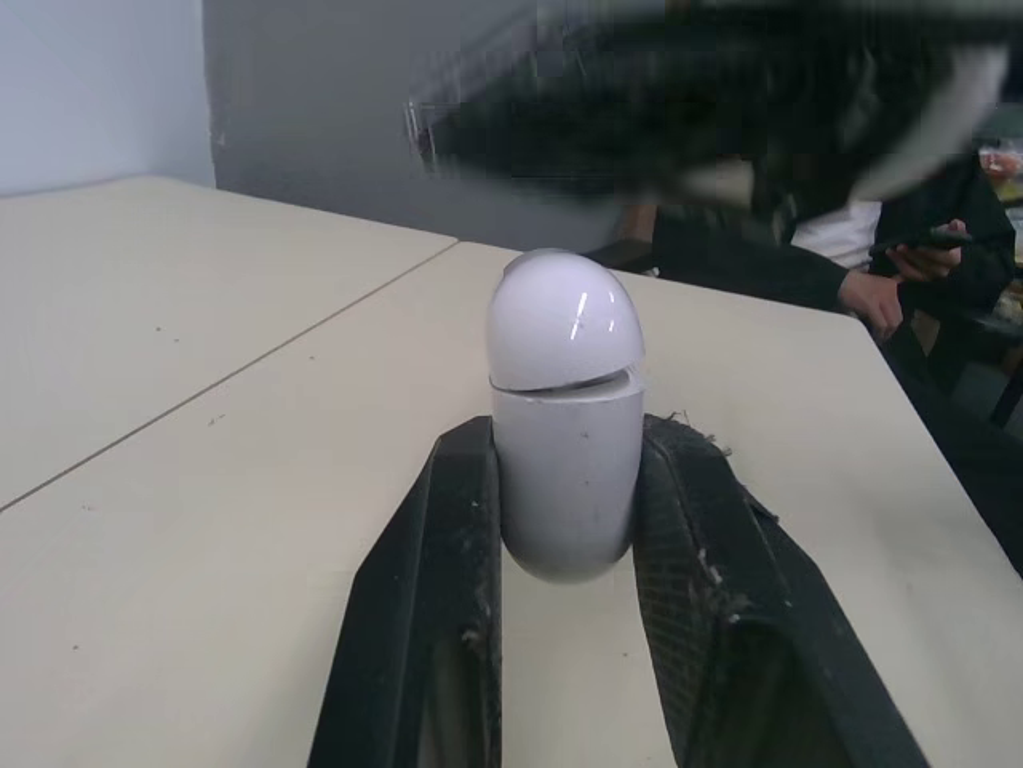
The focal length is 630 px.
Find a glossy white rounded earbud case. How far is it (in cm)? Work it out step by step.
Position in the image: (563, 324)
Opposite edges: (565, 252), (565, 580)
Span in pixels = 580 - 252 = 328 px
True span: about 4.2 cm
Depth = focal length * true span / span in pixels = 630 * 4.2 / 328 = 8.1 cm
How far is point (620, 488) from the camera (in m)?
0.08
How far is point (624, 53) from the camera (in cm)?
9.4
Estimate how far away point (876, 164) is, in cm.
12.8
